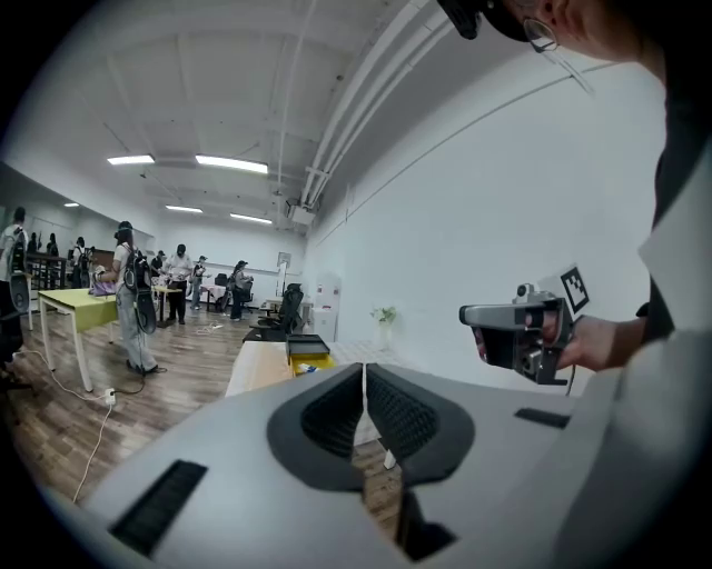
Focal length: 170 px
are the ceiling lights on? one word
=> Yes
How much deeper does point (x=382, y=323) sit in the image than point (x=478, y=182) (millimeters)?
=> around 453 millimetres
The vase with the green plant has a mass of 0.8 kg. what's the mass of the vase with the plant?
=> 0.8 kg
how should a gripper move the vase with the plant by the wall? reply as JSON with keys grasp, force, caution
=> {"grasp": "around the vase body, not the leaves", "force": "gentle", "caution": "keep it upright in case it holds water"}
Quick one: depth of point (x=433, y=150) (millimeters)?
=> around 926 millimetres
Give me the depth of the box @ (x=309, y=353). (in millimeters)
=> around 766 millimetres
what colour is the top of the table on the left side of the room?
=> yellow-green
